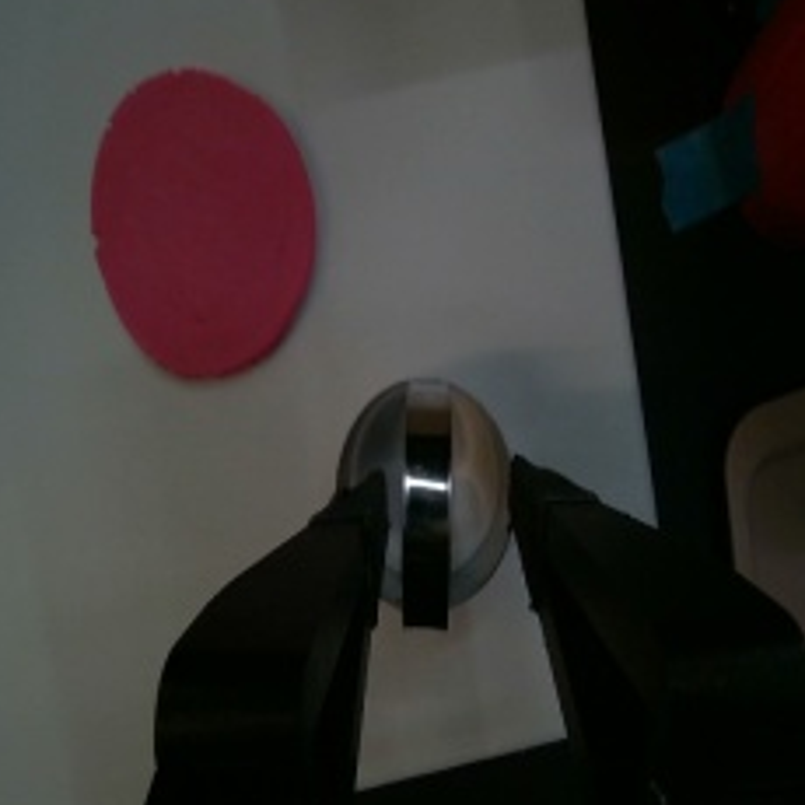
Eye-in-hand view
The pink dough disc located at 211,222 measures 7.9 cm across.
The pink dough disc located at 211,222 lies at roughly 18.8 cm from the camera.
